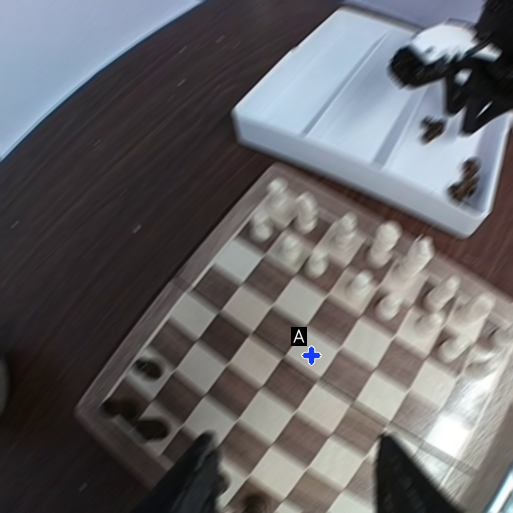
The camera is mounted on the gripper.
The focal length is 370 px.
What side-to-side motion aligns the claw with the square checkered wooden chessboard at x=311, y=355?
11 mm to the right.
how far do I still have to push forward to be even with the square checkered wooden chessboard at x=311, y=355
150 mm.
